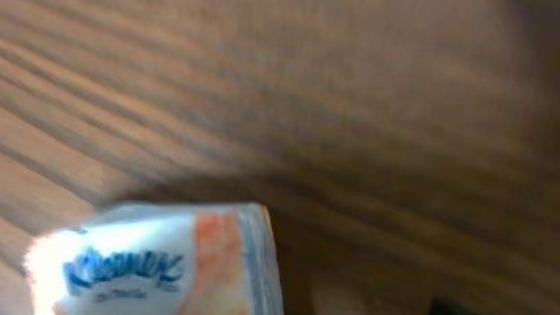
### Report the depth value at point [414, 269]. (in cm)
11.0 cm

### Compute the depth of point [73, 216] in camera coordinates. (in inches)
4.7 in

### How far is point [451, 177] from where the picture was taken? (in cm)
11.1 cm

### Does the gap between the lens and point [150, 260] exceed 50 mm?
yes

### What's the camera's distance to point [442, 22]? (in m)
0.115 m

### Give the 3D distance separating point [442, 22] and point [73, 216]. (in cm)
11.1 cm

